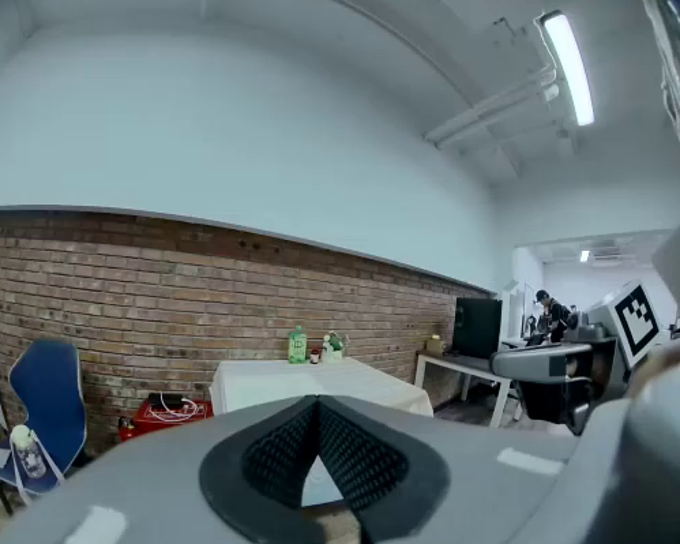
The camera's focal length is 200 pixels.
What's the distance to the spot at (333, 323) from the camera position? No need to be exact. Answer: It's 127 centimetres away.
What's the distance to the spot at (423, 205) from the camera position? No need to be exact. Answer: It's 173 centimetres away.
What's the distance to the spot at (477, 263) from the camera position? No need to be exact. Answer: It's 228 centimetres away.
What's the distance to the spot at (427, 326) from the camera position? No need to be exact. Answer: It's 182 centimetres away.
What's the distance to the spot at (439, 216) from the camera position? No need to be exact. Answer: It's 186 centimetres away.
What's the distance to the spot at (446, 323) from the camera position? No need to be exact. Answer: It's 202 centimetres away.
